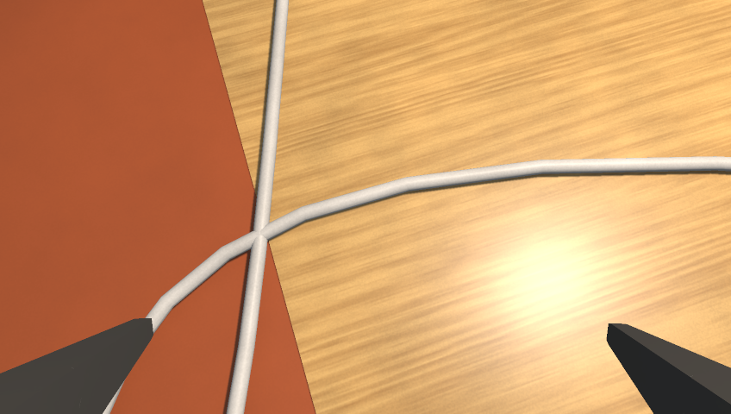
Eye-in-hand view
I want to know how far the spot at (151, 71) is from the spot at (362, 203). In inches, please. Reply in plain English. -> They're about 5.0 inches apart.
Taking depth into account, what's the distance between the spot at (197, 239) and the spot at (359, 17)? In inches, please. Reply in plain English. -> Approximately 5.4 inches.
In terms of distance from the camera, does the spot at (557, 39) exceed the spot at (362, 203)? Return a boolean. -> True
Say whether the spot at (151, 71) is located less than 6 inches from the camera that shot this. Return a boolean. -> False
